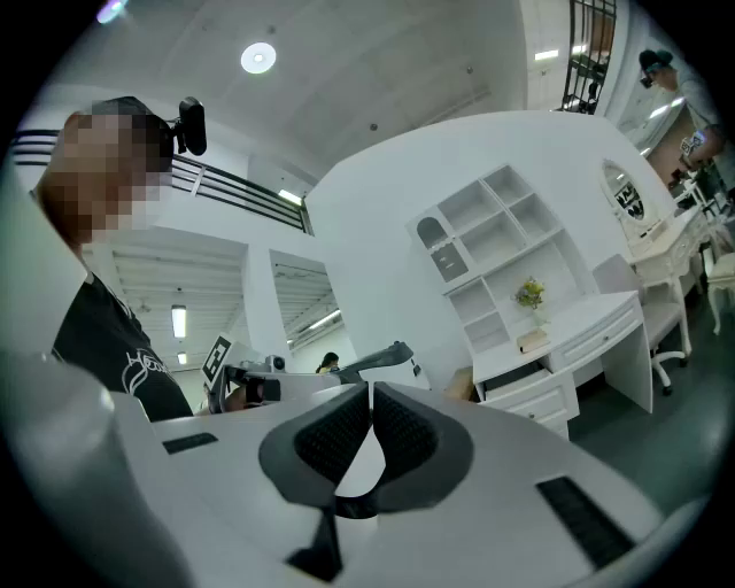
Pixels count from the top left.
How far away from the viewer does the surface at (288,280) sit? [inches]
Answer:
108.2 inches from the camera.
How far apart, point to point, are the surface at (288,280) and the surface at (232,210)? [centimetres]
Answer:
Somewhere around 143.9 centimetres.
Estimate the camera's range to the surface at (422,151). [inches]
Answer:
Close to 64.7 inches.
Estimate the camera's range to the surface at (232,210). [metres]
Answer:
The surface at (232,210) sits about 1.490 metres away.
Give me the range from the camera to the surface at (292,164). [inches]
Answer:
The surface at (292,164) sits about 132.3 inches away.
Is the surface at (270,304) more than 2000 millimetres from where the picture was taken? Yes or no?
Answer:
No.
